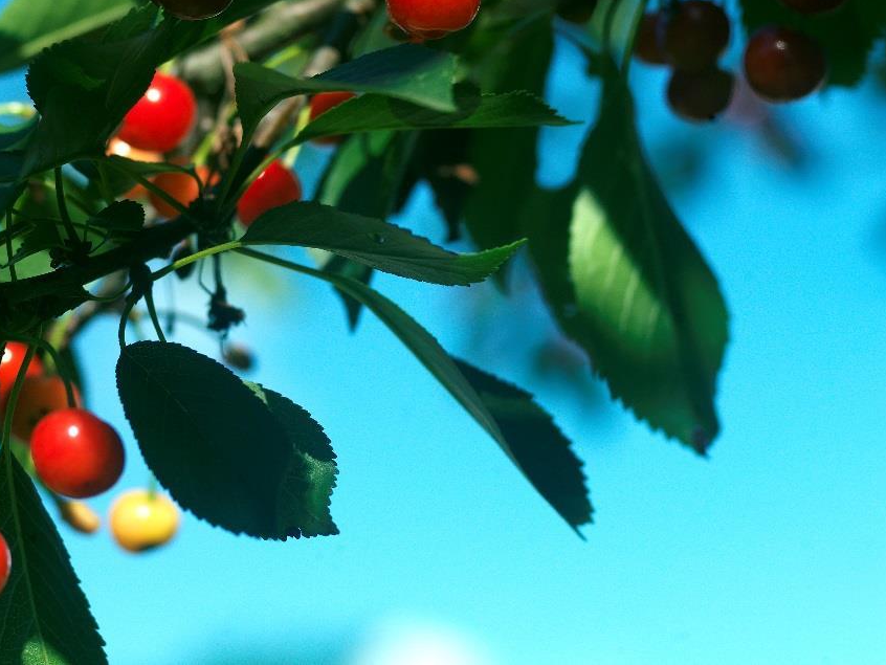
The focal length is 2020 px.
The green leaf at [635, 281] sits 46 centimeters from the camera.
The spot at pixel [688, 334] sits 45 centimeters from the camera.
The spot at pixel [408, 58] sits 32 centimeters from the camera.
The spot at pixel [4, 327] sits 33 centimeters from the camera.
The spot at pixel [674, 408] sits 44 centimeters from the camera.
